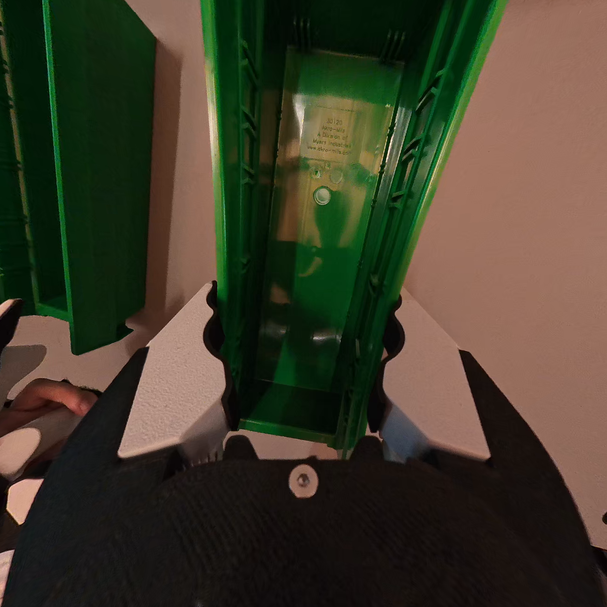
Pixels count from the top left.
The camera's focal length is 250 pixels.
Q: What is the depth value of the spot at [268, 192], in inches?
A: 6.6 inches
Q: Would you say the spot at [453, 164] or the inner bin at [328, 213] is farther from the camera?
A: the spot at [453, 164]
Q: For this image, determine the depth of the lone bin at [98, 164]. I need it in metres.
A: 0.197 metres
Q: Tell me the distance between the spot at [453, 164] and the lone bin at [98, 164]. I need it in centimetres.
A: 29.4 centimetres
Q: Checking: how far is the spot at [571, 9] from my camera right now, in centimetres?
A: 18.4 centimetres
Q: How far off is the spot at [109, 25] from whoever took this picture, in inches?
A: 7.0 inches
